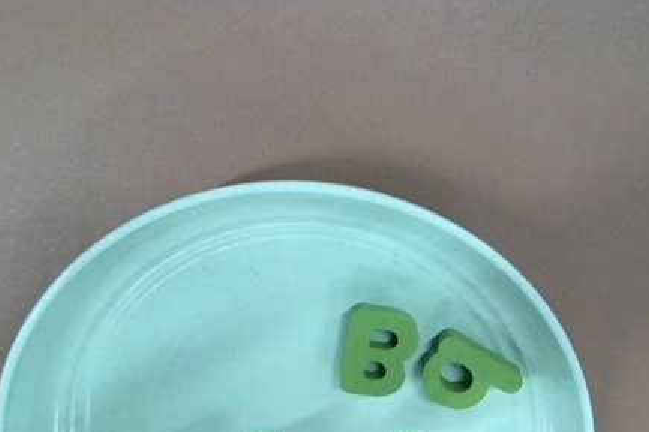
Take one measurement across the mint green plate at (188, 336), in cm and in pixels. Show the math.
True size ≈ 17.8 cm
Edge pixels: (4, 374), (570, 345)
Size in pixels = √((570 - 4)² + (374 - 345)²) = 567 px
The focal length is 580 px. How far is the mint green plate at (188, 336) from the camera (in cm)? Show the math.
Distance from the camera = focal length × true size / size in pixels = 580 × 17.8 / 567 = 18.2 cm
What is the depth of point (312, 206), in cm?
18.1
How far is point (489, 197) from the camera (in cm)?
20.0
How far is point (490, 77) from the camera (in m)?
0.190
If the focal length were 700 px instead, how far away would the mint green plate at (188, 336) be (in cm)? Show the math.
Distance from the camera = focal length × true size / size in pixels = 700 × 17.8 / 567 = 22.0 cm
